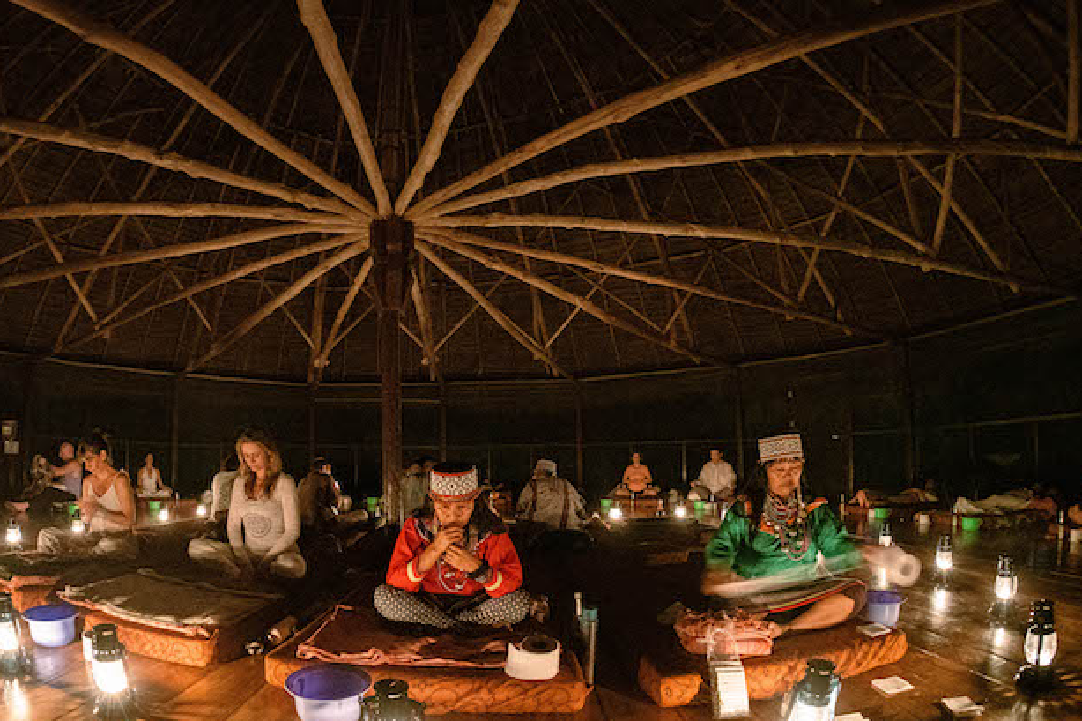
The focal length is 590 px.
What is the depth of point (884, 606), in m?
4.344
